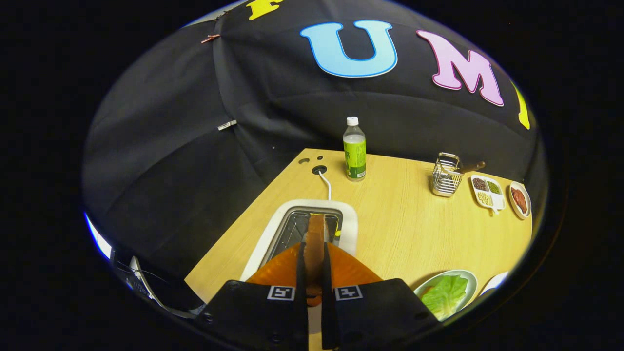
### The point at x=238, y=81 and the toaster @ x=348, y=219: distance? No need to be exact.
Around 0.82m

### Report the depth value at the toaster @ x=348, y=219. No need to be exact.
Around 0.19m

### Which is further into the scene, the point at x=238, y=81 or the point at x=329, y=72?
The point at x=238, y=81

### Is the point at x=374, y=172 at a shallower depth than the point at x=270, y=268?
No

